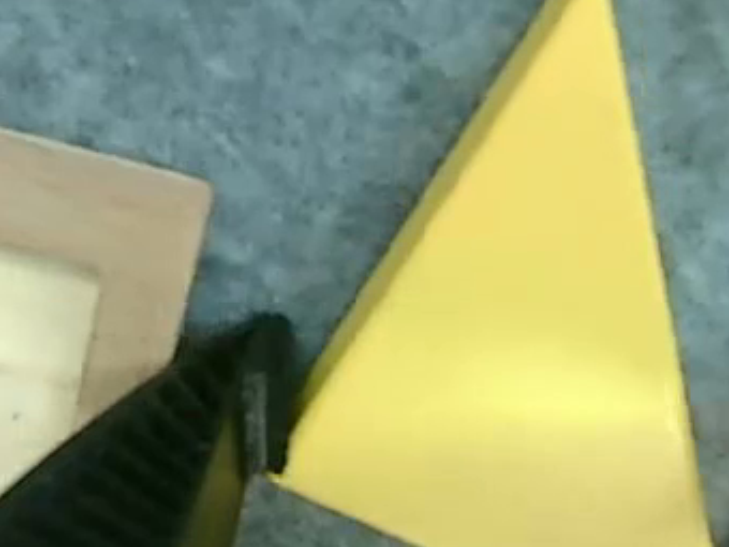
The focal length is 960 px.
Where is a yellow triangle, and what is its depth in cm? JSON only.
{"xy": [534, 316], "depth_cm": 10.3}
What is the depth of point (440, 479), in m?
0.11
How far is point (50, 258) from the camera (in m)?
0.11
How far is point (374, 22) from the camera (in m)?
0.10
